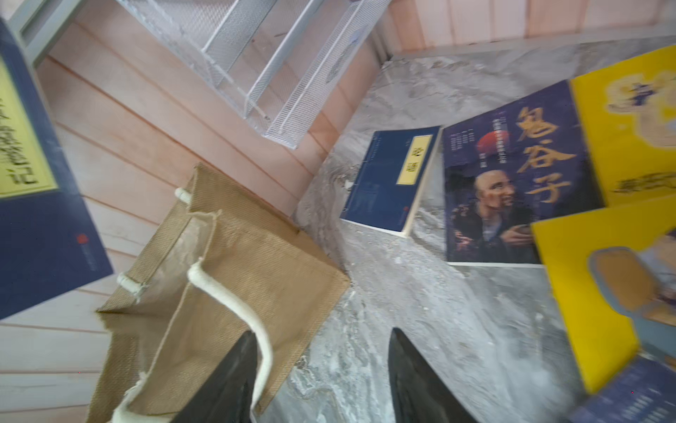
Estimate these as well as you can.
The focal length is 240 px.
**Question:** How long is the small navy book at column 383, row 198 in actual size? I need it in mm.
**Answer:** About 187 millimetres.

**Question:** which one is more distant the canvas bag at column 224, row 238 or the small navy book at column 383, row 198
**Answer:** The small navy book.

